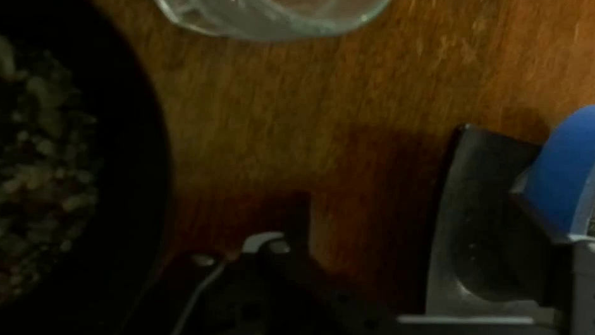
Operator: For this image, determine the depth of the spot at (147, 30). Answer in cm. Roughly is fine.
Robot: 13cm, roughly.
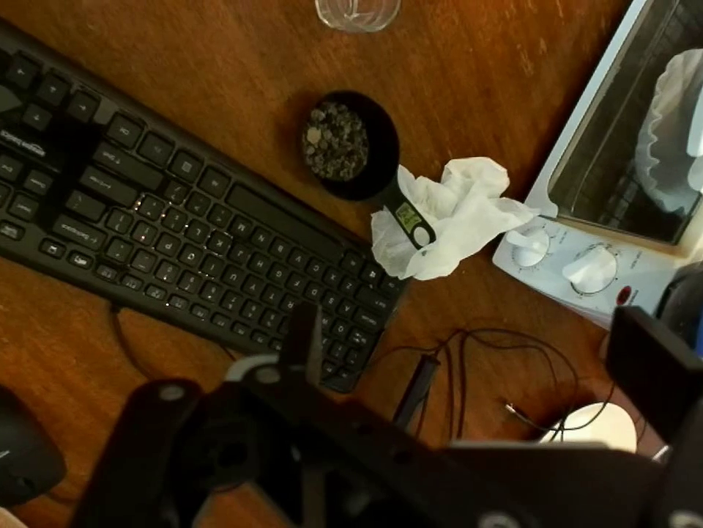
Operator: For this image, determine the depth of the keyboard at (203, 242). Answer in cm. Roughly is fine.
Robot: 42cm, roughly.
